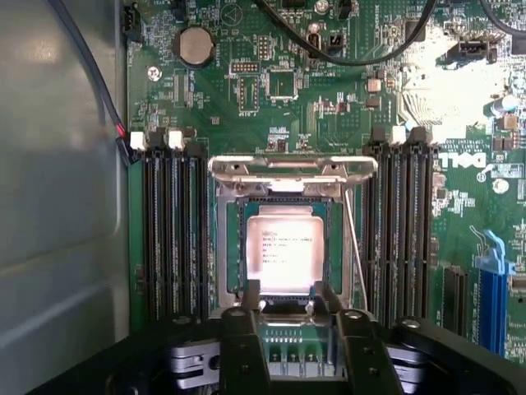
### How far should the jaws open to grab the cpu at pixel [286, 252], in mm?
43 millimetres

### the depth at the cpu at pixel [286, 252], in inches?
7 inches

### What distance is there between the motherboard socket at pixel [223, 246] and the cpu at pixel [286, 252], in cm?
4 centimetres

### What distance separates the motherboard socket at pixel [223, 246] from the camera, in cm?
19 centimetres

